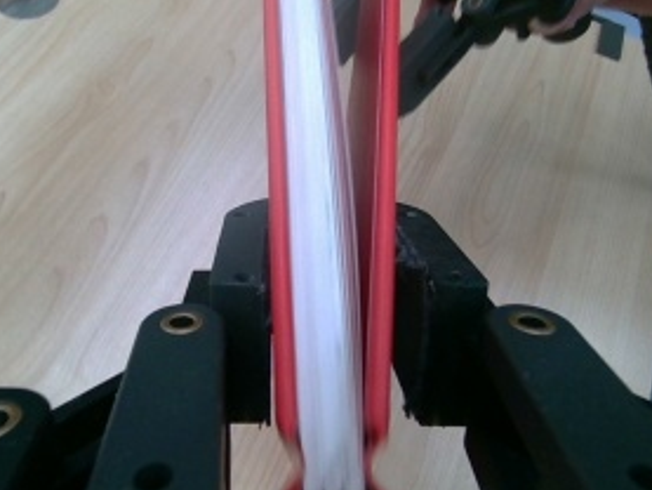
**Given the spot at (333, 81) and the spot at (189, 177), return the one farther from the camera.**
The spot at (189, 177)

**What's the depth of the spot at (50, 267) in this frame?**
29.0 centimeters

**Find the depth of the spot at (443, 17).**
17.9 centimeters

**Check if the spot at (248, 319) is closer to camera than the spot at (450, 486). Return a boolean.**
True

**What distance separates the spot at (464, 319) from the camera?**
8.1 centimeters

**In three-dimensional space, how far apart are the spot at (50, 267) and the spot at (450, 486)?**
26.0 centimeters

